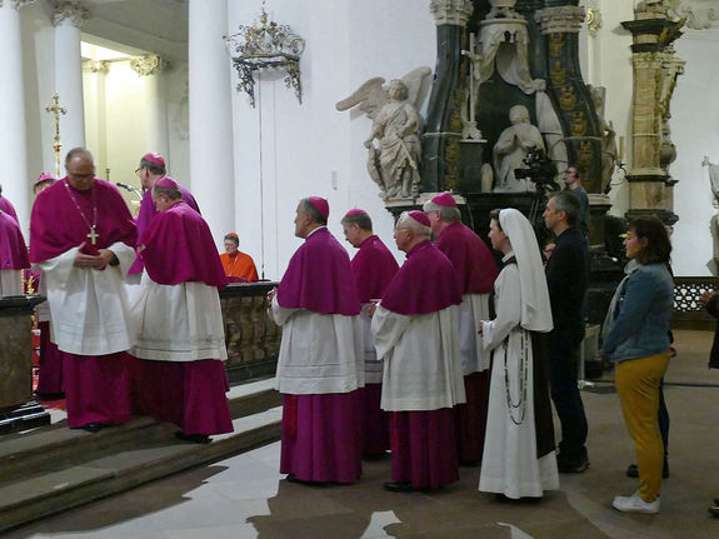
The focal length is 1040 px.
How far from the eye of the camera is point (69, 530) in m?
5.31

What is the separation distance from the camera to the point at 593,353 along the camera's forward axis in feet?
38.4

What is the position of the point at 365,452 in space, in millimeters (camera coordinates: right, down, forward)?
(45, 1301, 7337)

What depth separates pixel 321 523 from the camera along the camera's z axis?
5550 millimetres

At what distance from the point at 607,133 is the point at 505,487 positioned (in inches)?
361

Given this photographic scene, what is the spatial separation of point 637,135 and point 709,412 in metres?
10.5

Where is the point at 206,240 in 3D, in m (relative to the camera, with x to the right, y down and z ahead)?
(-1.05, -0.20, 7.11)

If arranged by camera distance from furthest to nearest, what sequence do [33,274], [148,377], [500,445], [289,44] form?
[289,44], [33,274], [148,377], [500,445]

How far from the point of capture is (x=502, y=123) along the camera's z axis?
12.9 m

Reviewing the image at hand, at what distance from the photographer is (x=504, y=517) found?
5715 millimetres

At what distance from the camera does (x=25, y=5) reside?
16538 millimetres

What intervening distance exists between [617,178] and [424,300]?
46.8ft

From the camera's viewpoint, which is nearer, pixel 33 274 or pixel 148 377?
pixel 148 377

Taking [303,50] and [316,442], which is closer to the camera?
[316,442]

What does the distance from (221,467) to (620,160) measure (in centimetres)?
1422

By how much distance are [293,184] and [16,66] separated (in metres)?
5.07

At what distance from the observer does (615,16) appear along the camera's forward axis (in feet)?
68.4

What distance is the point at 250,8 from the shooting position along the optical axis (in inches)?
591

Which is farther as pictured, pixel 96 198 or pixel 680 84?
pixel 680 84

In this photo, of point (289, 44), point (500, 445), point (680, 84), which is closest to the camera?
point (500, 445)

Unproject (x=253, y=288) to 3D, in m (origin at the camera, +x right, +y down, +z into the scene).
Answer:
(-0.97, 0.17, 9.41)

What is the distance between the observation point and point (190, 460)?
272 inches

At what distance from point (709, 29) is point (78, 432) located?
18155 mm
